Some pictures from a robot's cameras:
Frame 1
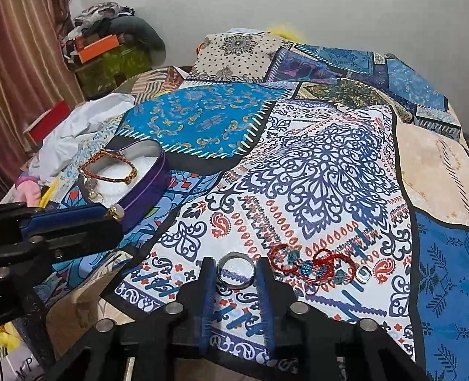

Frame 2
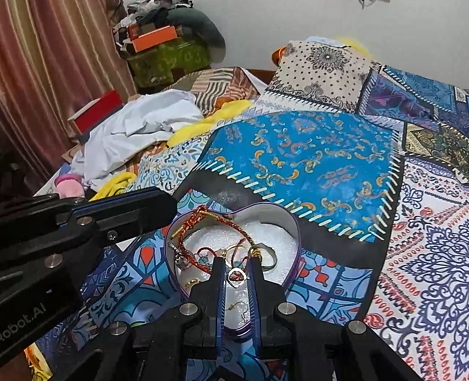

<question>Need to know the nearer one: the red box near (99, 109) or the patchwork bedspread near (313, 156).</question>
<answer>The patchwork bedspread.</answer>
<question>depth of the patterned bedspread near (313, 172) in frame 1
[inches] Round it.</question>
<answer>6 in.</answer>
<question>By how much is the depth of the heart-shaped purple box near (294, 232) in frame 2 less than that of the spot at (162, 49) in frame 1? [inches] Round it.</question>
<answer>51 in.</answer>
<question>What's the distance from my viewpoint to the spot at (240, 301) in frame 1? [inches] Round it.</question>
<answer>4 in.</answer>
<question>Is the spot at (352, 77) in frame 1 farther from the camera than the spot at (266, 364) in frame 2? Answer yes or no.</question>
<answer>Yes.</answer>
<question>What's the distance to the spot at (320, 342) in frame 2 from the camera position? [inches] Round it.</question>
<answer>2 in.</answer>
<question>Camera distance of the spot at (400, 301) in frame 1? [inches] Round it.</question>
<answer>4 in.</answer>
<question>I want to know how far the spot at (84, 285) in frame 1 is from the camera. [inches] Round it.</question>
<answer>5 in.</answer>
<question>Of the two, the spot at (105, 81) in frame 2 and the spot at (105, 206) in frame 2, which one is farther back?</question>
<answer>The spot at (105, 81) in frame 2.</answer>
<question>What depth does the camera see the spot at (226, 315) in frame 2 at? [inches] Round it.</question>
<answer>5 in.</answer>
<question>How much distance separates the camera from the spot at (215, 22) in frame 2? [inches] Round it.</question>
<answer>52 in.</answer>
